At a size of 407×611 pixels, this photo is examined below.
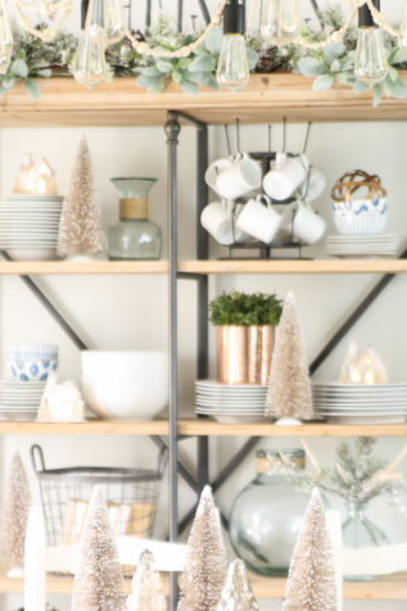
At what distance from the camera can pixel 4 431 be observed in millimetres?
3213

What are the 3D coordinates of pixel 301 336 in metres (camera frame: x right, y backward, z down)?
(0.23, -3.11, 0.07)

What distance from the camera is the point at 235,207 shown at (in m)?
3.25

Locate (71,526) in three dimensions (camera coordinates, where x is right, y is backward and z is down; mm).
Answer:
(-322, -3203, 540)

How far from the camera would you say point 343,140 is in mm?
3450

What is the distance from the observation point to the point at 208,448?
11.4ft

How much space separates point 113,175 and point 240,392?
0.75m

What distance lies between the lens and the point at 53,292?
3551 millimetres

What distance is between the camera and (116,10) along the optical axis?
1540 mm

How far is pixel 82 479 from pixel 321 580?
157 centimetres

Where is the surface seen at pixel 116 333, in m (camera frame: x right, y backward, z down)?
(-0.23, -3.52, 0.07)

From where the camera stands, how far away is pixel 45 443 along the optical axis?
356 cm

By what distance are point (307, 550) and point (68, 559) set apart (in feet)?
2.85

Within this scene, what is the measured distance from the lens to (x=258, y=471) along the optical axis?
318cm

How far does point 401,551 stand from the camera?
98.6 inches

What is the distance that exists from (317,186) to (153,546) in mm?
1079

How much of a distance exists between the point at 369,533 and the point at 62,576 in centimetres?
78

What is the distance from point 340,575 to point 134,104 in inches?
50.5
